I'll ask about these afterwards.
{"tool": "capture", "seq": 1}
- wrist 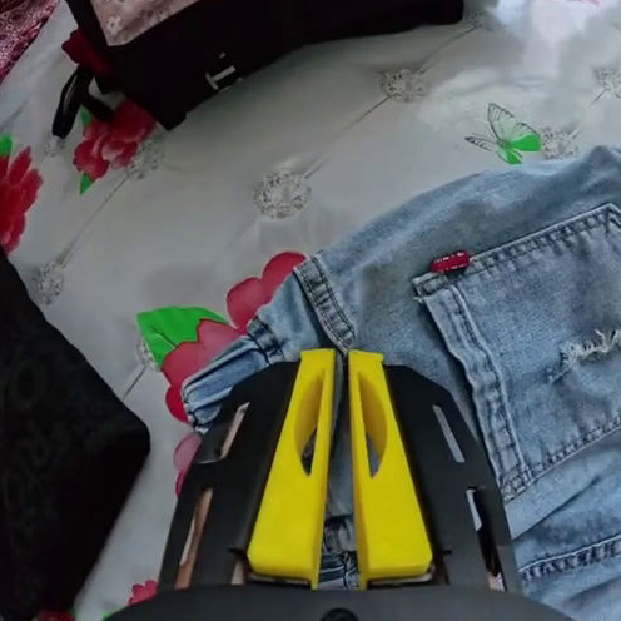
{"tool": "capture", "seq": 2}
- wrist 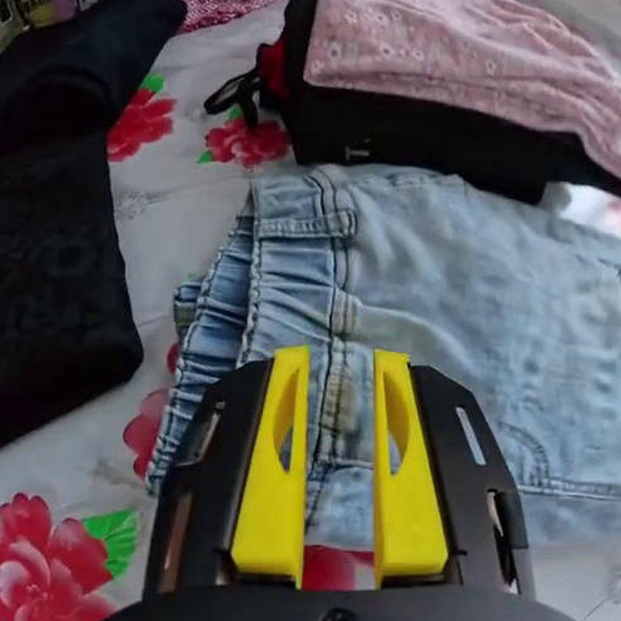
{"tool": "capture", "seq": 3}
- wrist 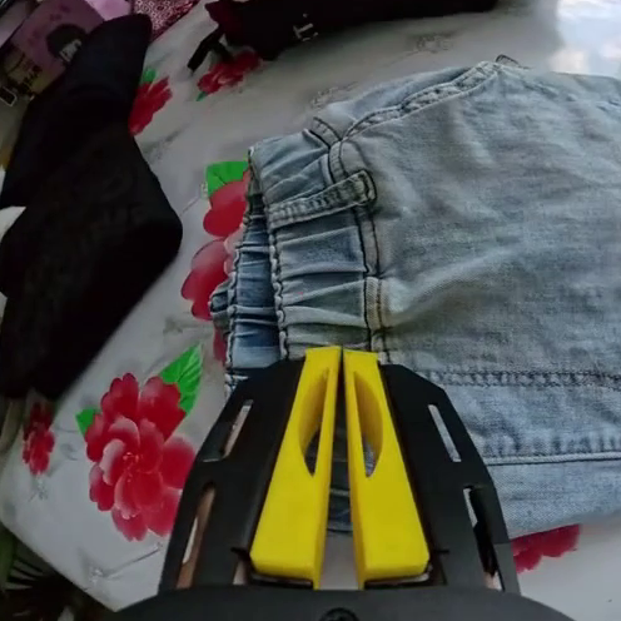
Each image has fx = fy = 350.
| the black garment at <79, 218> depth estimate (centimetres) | 30.3 |
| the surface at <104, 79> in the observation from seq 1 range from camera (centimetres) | 24.5 |
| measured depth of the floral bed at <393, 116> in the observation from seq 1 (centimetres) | 22.0 |
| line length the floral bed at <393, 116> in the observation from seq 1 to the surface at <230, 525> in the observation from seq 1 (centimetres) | 24.7 |
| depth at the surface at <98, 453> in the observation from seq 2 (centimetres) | 20.1 |
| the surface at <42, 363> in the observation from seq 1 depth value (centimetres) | 18.8 |
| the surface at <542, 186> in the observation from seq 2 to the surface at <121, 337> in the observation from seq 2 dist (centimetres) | 39.3 |
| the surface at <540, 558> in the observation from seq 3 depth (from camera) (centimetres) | 13.0 |
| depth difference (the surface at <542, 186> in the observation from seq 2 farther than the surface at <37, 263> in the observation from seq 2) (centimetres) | 9.4 |
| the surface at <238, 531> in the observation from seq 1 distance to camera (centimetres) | 6.2 |
